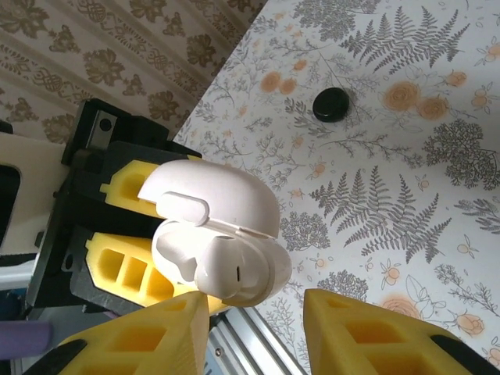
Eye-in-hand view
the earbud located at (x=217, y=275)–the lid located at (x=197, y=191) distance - 0.022 metres
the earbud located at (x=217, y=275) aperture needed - 0.012 metres
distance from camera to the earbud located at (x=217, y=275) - 0.079 metres
